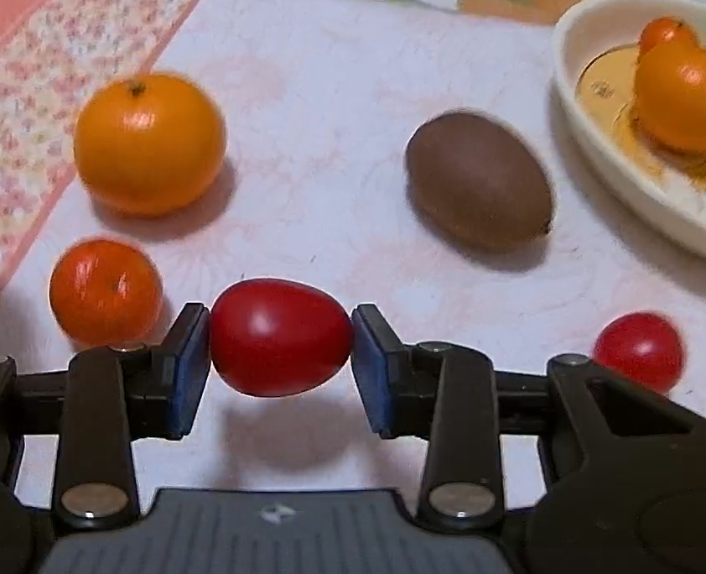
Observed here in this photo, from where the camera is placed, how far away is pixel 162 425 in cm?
9.7

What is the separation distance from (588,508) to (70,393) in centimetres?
6.9

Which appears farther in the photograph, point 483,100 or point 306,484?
point 483,100

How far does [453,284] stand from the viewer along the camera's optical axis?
0.231 m

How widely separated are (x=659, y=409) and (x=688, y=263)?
18.7 cm

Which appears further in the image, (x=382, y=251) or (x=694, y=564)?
(x=382, y=251)

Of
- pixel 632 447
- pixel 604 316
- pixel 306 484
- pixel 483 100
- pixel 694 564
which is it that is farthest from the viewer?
pixel 483 100

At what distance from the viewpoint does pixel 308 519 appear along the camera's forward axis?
0.061 m

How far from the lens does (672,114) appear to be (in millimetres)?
249

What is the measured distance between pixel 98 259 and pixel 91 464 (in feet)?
0.454

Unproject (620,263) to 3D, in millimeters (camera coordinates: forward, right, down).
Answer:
(239, 109, -6)

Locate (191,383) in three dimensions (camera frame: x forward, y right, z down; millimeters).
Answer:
(112, -29, 18)

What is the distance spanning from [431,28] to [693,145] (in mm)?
159

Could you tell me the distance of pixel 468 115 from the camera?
236 millimetres

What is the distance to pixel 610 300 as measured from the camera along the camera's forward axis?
228mm

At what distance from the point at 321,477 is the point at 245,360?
0.230 ft

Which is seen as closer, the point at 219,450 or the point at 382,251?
the point at 219,450

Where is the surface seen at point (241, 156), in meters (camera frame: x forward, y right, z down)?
(0.265, -0.048, -0.056)

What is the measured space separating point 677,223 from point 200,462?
7.45 inches

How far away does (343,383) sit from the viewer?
0.206 m

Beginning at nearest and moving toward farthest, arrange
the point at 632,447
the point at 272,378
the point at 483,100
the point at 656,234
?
the point at 632,447 < the point at 272,378 < the point at 656,234 < the point at 483,100

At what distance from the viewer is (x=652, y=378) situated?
189mm

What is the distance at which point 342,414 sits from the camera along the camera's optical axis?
0.200 meters
